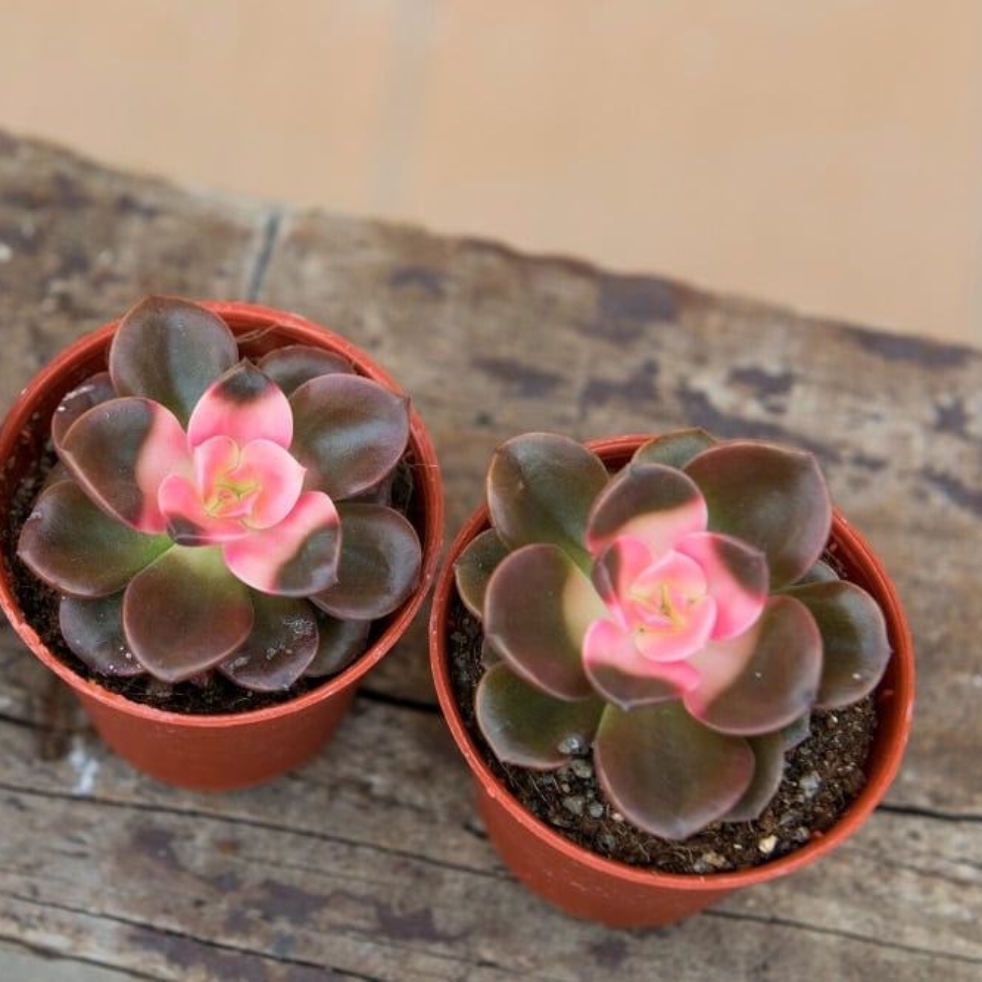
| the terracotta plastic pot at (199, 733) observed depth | 40.2cm |
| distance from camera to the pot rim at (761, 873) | 38.1cm |
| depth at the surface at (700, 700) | 36.7cm |
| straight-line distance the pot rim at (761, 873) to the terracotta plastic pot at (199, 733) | 10.5cm |
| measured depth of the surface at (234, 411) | 37.8cm |
